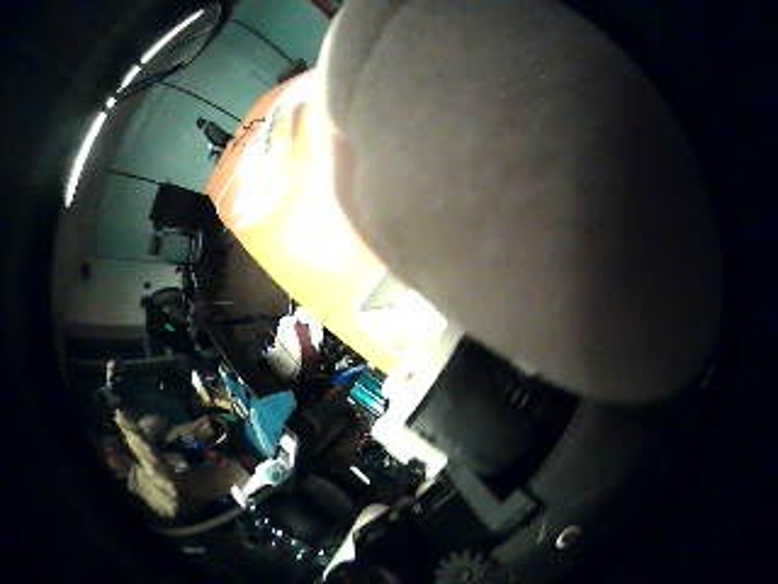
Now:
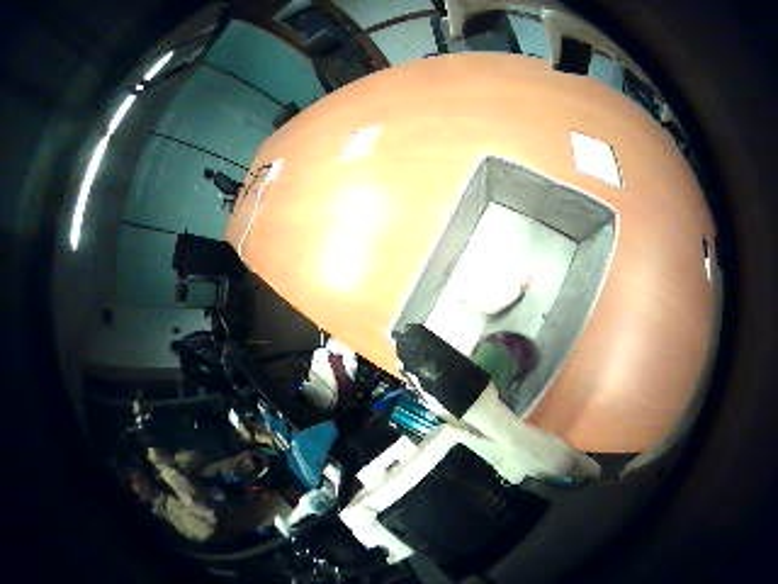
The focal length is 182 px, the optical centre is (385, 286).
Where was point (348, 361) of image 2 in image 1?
[315, 331]
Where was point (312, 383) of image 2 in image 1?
[276, 349]
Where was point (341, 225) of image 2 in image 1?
[325, 191]
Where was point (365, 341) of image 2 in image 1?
[336, 319]
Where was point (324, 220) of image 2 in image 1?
[309, 183]
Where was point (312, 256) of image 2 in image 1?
[290, 220]
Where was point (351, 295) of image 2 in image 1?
[324, 266]
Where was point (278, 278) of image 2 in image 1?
[252, 238]
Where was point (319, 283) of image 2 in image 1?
[293, 249]
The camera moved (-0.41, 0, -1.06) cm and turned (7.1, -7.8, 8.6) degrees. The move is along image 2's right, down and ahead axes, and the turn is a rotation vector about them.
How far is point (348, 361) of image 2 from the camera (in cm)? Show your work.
Match in image 1: (315, 331)
Lens distortion: small
With the camera's turn undone = (315, 331) rotated by (-7.1, 7.8, -8.6) degrees = (349, 362)
Shift in x = 349 - 348 = 1 px, too small to triangulate
Estimated depth ≈ 108.6 cm
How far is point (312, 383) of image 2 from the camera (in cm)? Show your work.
Match in image 1: (276, 349)
Lens distortion: too large to triangulate
Estimated depth ≈ 111.7 cm
